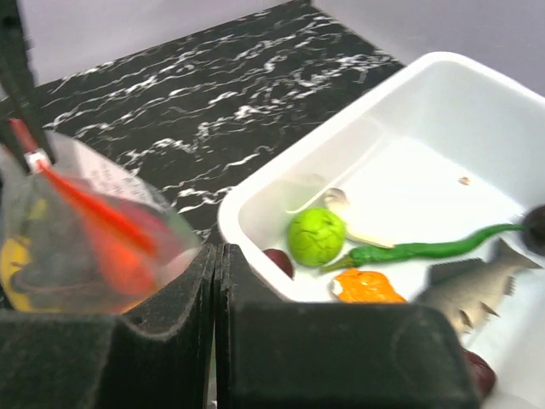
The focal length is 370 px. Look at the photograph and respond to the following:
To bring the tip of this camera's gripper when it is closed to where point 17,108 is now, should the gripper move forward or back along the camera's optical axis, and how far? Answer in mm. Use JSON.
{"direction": "forward", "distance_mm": 52}

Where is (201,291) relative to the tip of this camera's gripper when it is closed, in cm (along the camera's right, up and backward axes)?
(0.3, -0.4, 5.1)

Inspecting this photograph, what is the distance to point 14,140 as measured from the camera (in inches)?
7.95

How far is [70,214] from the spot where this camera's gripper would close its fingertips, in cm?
12.3

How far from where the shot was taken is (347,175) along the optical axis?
0.519 metres

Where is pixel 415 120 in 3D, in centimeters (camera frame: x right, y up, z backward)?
(21.1, 12.4, -56.9)

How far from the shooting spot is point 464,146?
0.560 m

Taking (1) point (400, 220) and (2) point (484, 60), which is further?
(2) point (484, 60)

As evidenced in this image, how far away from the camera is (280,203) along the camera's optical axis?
1.336ft

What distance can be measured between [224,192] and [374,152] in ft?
0.729

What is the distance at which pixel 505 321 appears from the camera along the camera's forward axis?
1.434 ft

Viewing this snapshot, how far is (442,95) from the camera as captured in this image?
535mm

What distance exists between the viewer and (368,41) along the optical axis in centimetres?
79.1

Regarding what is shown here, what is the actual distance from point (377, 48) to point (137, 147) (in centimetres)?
52.9

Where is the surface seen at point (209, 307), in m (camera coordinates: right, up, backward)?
(-0.018, -0.030, -0.107)

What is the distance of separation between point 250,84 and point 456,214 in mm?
396

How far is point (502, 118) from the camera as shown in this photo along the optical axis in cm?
50.7

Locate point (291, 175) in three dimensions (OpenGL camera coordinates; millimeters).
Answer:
(19, 30, -386)

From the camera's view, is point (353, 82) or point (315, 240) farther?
point (353, 82)

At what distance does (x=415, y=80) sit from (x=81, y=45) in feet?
1.890

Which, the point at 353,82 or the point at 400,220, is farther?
the point at 353,82

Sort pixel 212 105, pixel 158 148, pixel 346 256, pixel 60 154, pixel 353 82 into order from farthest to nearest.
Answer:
pixel 353 82, pixel 212 105, pixel 158 148, pixel 346 256, pixel 60 154

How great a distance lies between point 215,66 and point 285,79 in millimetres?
134

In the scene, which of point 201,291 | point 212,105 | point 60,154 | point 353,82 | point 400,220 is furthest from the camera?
point 353,82

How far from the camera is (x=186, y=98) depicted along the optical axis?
630 millimetres

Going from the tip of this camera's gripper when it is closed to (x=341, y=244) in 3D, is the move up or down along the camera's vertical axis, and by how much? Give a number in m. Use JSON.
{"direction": "down", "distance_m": 0.027}

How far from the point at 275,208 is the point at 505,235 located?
1.070 ft
